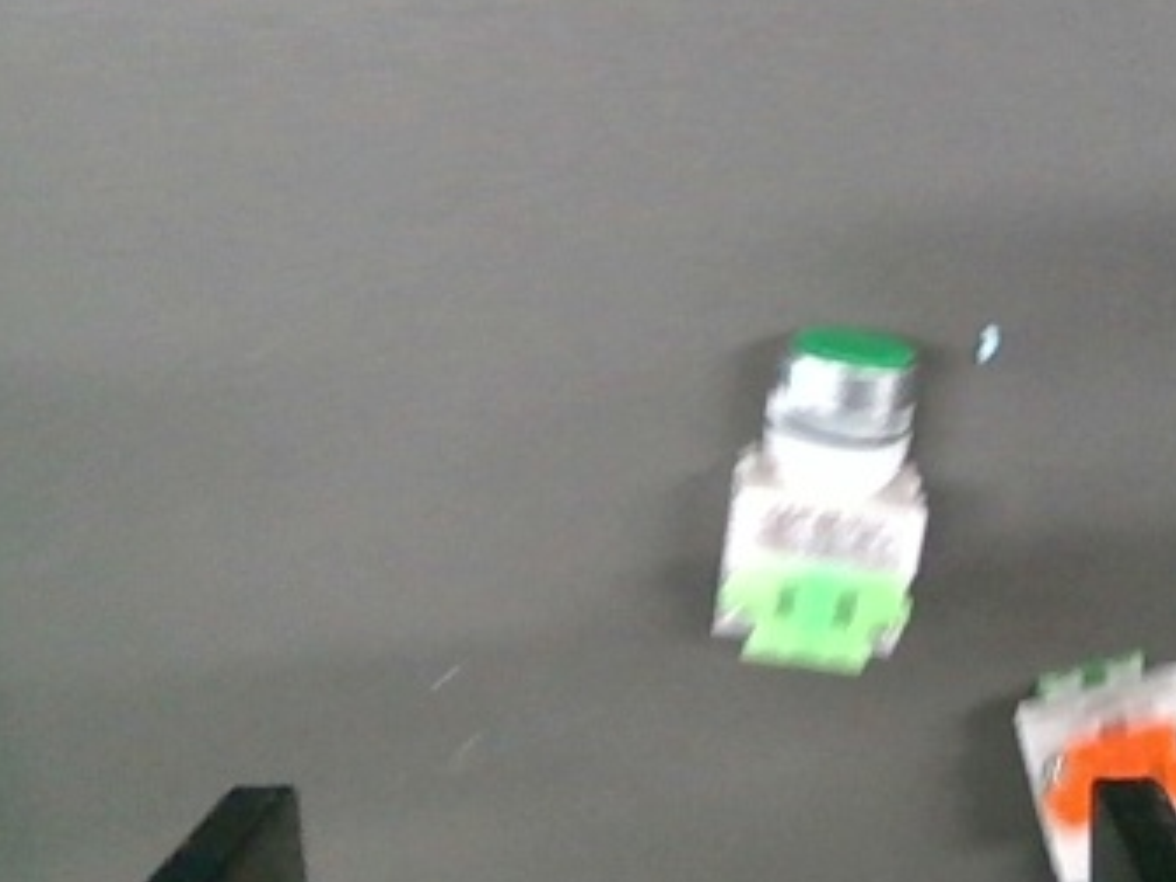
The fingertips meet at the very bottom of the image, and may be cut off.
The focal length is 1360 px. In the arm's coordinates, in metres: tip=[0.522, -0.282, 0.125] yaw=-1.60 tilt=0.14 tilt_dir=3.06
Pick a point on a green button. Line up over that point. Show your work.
Green button: pixel (817, 505)
Spot straight below the gripper: (739, 544)
Offset right in the image ≈ 0.016 m
Offset up in the image ≈ 0.007 m
Image right, in the arm's axes = (cos(yaw), sin(yaw)) = (cos(-1.60), sin(-1.60)) = (-0.029, -1.000)
Image up, in the arm's axes = (-sin(yaw), cos(yaw)) = (1.000, -0.029)
Move = offset right × image right + offset up × image up = 0.016 × (-0.029, -1.000) + 0.007 × (1.000, -0.029) = (0.007, -0.016) m
Goal = tip + move = (0.522, -0.282) + (0.007, -0.016) = (0.529, -0.298) m
Distance to move = √(0.007² + (-0.016)²) = 0.017 m
Lined up to begin with (within 0.02 m)? 0.017 < 0.02, so yes
